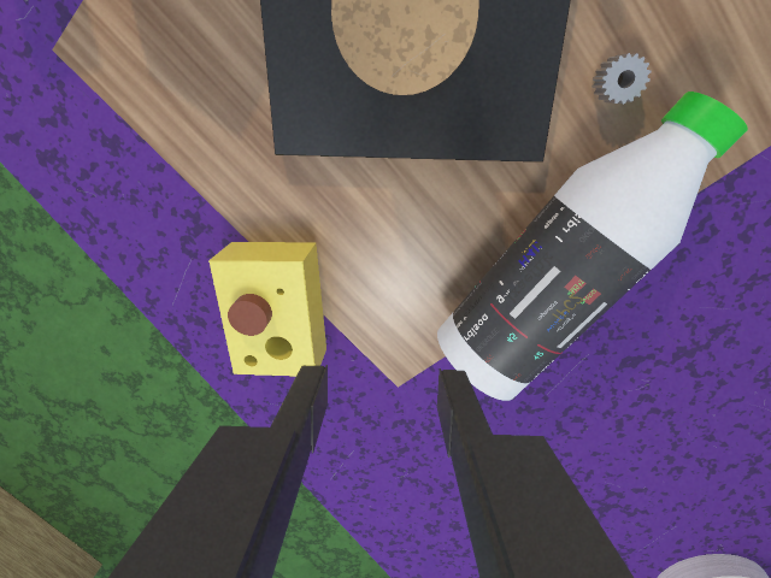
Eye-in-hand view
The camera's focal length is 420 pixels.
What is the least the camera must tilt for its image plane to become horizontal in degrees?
26
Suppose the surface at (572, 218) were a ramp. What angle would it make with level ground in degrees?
54
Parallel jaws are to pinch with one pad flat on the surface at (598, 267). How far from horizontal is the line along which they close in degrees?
83
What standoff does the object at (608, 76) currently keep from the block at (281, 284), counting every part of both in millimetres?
170
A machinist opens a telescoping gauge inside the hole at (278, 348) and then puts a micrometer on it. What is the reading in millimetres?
17
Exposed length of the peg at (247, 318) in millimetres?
9
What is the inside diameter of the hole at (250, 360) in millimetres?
9
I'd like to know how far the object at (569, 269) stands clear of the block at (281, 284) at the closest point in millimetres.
75
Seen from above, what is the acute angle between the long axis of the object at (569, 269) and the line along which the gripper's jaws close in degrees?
58
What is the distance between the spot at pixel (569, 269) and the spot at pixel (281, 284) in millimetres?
150
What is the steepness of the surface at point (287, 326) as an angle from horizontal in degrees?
0
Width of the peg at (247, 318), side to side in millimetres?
23
